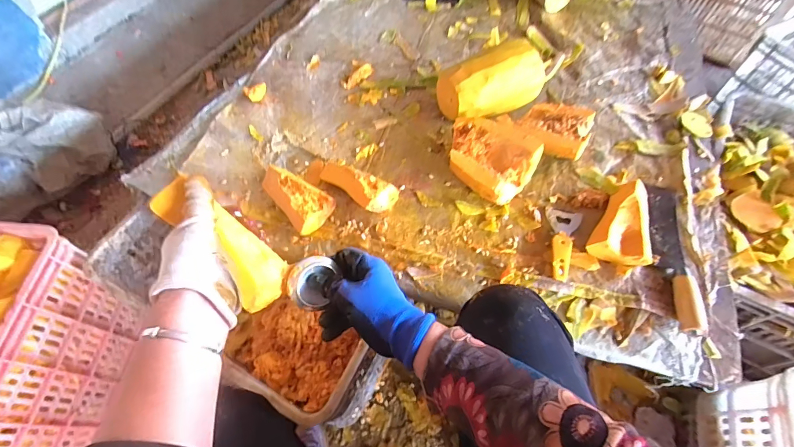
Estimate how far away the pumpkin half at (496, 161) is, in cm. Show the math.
Opposite edges: (452, 128), (535, 169)
Actual size parallel to the image plane ≈ 16.6 cm
Size in the image = √((535 − 452)² + (169 − 128)²) = 93 px
Focal length ≈ 370 px
Distance = focal length × actual size ÷ size in the image = 370 × 16.6 ÷ 93 = 66.0 cm
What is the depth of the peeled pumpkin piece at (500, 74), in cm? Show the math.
Opposite edges: (440, 110), (564, 56)
Actual size parallel to the image plane ≈ 26.5 cm
Size in the image = √((564 − 440)² + (110 − 56)²) = 135 px
Distance = focal length × actual size ÷ size in the image = 370 × 26.5 ÷ 135 = 72.6 cm
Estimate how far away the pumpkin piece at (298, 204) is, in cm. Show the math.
Opposite edges: (266, 169), (328, 218)
Actual size parallel to the image plane ≈ 14.0 cm
Size in the image = √((328 − 266)² + (218 − 169)²) = 79 px
Distance = focal length × actual size ÷ size in the image = 370 × 14.0 ÷ 79 = 65.6 cm
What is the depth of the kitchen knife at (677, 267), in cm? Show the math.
Opposite edges: (653, 185), (691, 330)
Actual size parallel to the image plane ≈ 23.4 cm
Size in the image = √((691 − 653)² + (330 − 185)²) = 150 px
Distance = focal length × actual size ÷ size in the image = 370 × 23.4 ÷ 150 = 57.7 cm
